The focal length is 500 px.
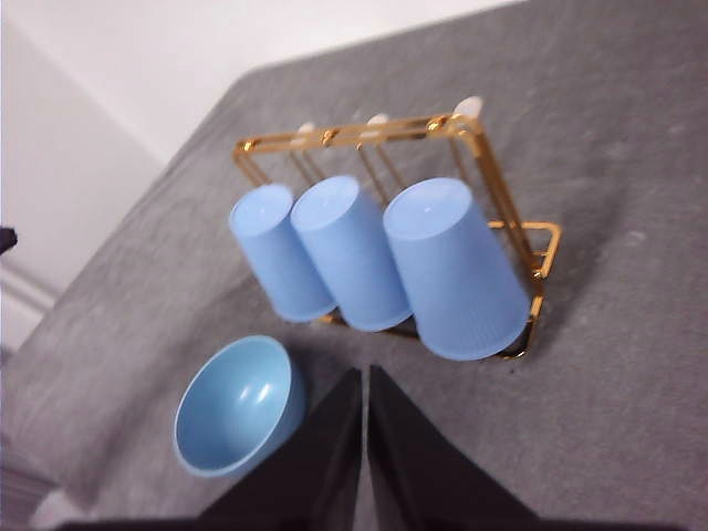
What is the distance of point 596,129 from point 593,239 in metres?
0.128

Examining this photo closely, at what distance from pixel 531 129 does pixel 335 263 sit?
277 millimetres

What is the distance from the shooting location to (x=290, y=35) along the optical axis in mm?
910

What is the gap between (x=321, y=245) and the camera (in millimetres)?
354

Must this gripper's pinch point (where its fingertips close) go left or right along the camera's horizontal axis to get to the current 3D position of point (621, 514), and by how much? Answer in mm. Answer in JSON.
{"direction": "right", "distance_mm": 147}

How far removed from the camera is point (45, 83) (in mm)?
1260

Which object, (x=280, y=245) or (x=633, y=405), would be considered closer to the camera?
(x=633, y=405)

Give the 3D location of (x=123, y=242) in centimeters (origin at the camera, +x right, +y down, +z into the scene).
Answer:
(-40.1, -3.6, 83.8)

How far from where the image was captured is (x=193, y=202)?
80.0 cm

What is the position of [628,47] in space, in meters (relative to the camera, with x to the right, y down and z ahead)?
(0.271, -0.221, 0.510)

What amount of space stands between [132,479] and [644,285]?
19.47 inches

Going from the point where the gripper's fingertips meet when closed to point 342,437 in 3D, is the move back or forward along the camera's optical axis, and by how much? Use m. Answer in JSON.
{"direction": "back", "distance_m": 0.036}

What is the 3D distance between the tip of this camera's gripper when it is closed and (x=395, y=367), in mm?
308

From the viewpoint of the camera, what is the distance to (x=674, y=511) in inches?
10.86

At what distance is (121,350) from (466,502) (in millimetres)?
670

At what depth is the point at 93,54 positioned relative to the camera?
1.198m

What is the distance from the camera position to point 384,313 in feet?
1.280

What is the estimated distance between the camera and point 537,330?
1.247ft

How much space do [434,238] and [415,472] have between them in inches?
8.73

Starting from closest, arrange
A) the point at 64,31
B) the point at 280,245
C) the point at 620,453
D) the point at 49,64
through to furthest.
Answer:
the point at 620,453
the point at 280,245
the point at 64,31
the point at 49,64

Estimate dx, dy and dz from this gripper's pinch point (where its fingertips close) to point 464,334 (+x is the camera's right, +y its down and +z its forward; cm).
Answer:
(6.6, 1.7, 20.9)

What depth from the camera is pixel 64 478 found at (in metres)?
0.550

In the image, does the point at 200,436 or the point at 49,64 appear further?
the point at 49,64

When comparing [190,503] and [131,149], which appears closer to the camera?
[190,503]

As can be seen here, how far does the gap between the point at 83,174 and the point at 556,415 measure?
1397mm

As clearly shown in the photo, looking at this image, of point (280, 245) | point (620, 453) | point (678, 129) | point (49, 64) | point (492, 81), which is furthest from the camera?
point (49, 64)

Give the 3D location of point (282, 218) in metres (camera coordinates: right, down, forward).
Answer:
(-0.062, -0.035, 0.382)
